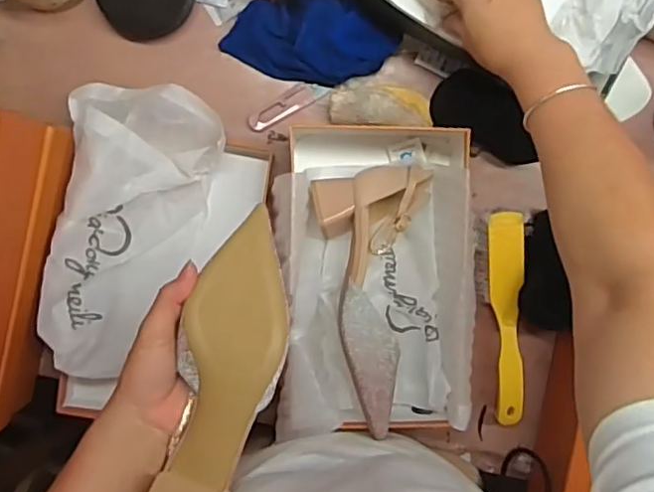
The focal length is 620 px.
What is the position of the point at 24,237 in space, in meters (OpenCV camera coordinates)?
(-0.265, -0.008, 0.561)

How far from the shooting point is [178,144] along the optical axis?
0.603 meters

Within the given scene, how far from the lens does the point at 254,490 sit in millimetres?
442

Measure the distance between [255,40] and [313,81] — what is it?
0.069 metres

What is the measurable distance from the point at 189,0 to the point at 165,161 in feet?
0.519

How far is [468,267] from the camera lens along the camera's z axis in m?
0.567

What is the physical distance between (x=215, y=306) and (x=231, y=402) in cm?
6.9

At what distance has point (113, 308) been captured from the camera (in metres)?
0.629

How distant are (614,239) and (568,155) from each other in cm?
8.0

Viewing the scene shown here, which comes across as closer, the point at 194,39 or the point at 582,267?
the point at 582,267

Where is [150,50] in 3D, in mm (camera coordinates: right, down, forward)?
(-177, -197, 634)

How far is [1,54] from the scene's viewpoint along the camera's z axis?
640 millimetres

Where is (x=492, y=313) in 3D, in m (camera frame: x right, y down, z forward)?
(0.177, 0.072, 0.648)

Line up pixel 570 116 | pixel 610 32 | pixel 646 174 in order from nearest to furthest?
pixel 646 174
pixel 570 116
pixel 610 32

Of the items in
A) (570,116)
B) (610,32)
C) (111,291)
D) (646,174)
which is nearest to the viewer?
(646,174)

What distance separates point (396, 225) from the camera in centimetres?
59.6

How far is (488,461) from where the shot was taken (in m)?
0.671

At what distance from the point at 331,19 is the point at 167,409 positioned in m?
0.376

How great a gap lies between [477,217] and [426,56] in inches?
6.91

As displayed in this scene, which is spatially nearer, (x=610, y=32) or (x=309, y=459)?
(x=309, y=459)

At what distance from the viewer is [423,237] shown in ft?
2.042

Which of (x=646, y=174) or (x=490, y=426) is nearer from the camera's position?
(x=646, y=174)

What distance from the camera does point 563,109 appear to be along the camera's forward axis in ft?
1.462
